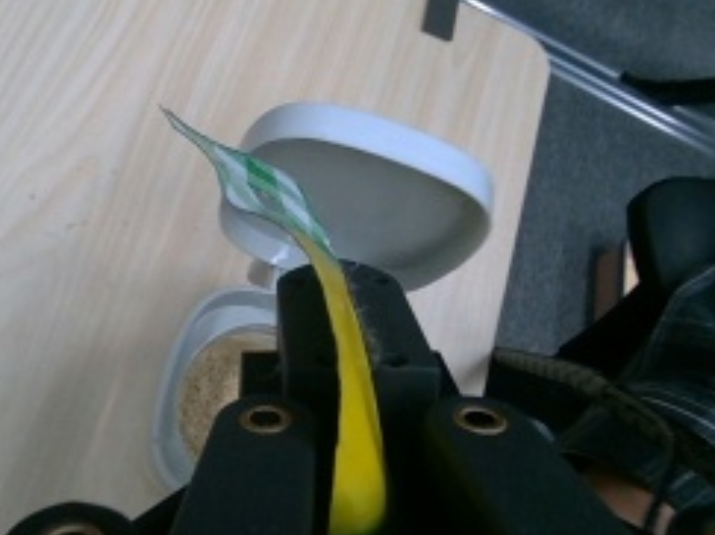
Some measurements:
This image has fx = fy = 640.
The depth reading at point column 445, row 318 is thirty-six centimetres.
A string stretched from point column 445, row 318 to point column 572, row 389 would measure seven centimetres.
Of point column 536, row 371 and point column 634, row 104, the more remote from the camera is point column 634, row 104.
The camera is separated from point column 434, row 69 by forty-two centimetres.
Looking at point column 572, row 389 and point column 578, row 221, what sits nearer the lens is point column 572, row 389.
